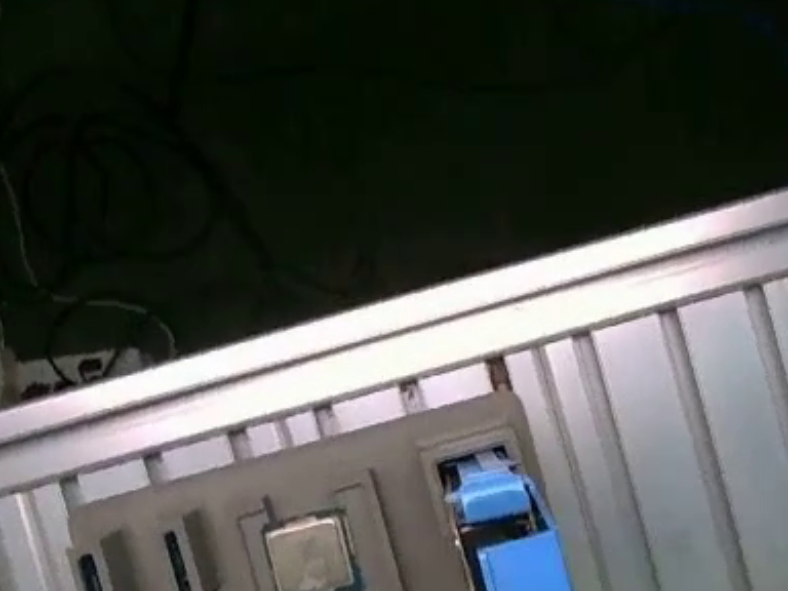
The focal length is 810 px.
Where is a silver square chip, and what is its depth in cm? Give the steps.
Position in the image: (308, 548)
Opposite edges: (270, 566), (347, 550)
Size in pixels = sqrt((347 - 270)**2 + (566 - 550)**2) = 79 px
Physical size ~ 3.3 cm
Distance = focal length * physical size / size in pixels = 810 * 3.3 / 79 = 33.8 cm
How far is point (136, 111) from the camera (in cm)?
120.0
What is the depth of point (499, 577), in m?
0.20
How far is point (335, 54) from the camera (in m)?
1.19
